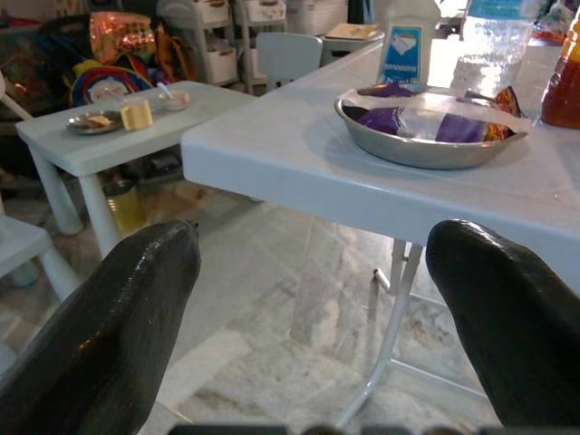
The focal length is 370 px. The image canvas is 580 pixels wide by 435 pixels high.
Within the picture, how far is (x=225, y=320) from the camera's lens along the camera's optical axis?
3.623ft

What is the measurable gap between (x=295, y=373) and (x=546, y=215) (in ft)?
2.76

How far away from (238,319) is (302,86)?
2.564 feet

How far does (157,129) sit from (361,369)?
937mm

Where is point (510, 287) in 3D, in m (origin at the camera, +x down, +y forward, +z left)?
(0.014, 0.070, -0.042)

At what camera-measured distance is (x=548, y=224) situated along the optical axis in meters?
0.24

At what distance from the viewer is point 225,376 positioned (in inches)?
37.65

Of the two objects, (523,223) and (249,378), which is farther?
(249,378)

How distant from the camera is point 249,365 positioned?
0.98 m

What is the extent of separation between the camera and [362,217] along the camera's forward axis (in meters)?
0.29

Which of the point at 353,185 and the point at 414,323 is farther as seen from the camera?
the point at 414,323

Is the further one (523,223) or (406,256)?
(406,256)

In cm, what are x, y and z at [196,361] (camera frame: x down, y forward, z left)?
(38.9, 99.4, 26.0)

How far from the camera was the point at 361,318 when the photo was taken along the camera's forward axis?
3.653ft

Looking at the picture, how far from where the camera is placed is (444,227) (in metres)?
0.10

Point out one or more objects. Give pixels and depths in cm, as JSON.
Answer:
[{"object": "plate", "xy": [417, 152], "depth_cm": 29.3}]

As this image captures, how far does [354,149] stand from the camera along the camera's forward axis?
337mm

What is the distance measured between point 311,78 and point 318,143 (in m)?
0.27
